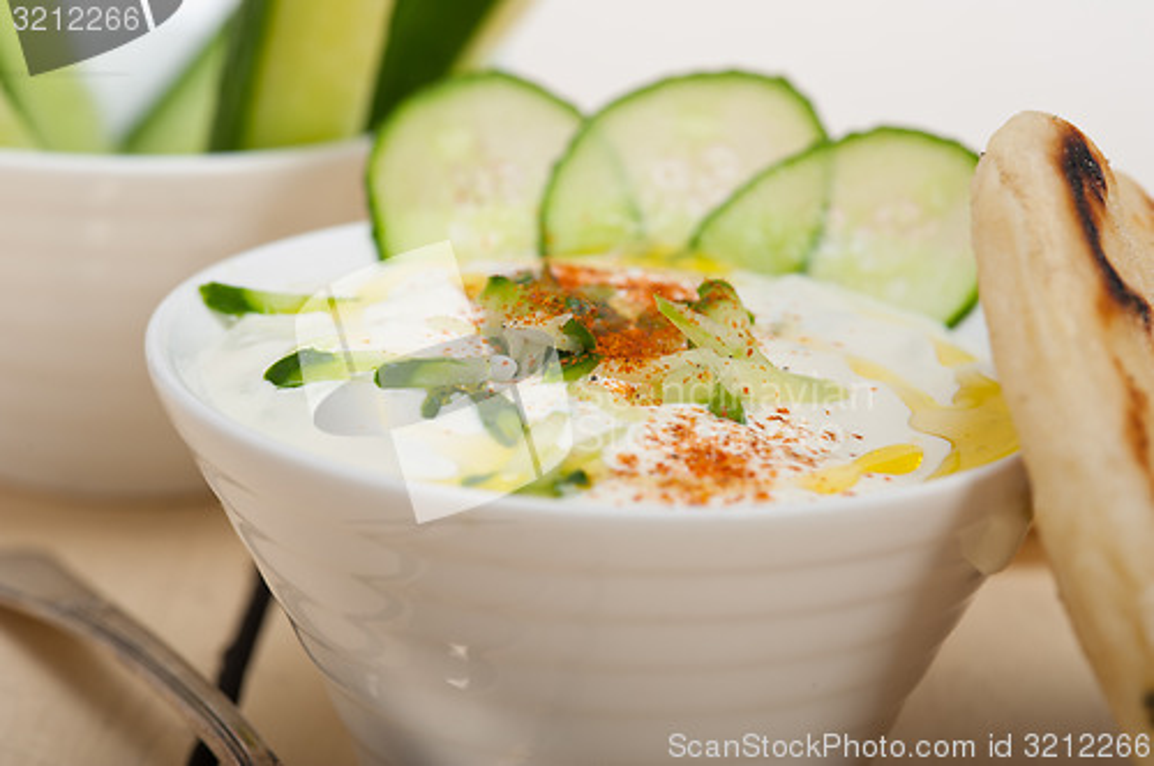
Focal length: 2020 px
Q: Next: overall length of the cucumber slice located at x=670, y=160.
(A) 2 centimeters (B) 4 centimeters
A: (B) 4 centimeters
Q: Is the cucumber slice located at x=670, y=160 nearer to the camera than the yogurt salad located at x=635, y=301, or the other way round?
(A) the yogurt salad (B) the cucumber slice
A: (A) the yogurt salad
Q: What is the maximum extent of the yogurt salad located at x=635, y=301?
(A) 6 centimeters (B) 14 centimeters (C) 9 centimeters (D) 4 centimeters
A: (C) 9 centimeters
